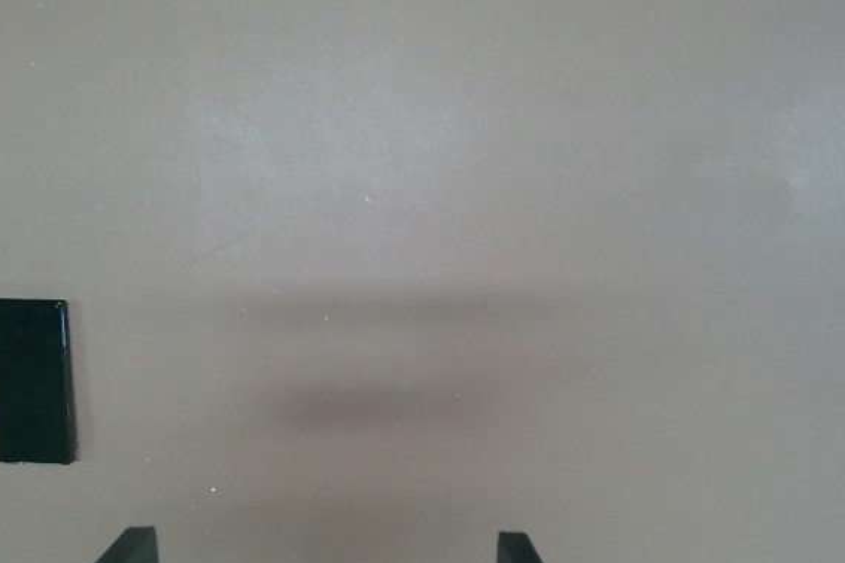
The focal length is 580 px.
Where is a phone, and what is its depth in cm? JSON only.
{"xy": [26, 331], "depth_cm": 52.7}
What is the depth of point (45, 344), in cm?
52.9
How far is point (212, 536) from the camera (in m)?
0.576
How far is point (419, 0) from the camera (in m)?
0.485
